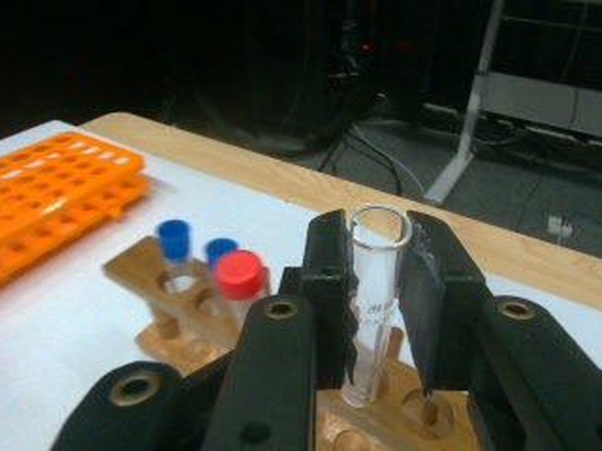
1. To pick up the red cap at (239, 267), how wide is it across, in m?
Approx. 0.019 meters.
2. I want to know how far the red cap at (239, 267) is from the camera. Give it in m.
Approx. 0.173 meters.
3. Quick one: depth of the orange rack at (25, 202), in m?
Approx. 0.348 meters.
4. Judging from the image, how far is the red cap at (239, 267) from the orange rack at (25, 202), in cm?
Approx. 28.7 centimeters.
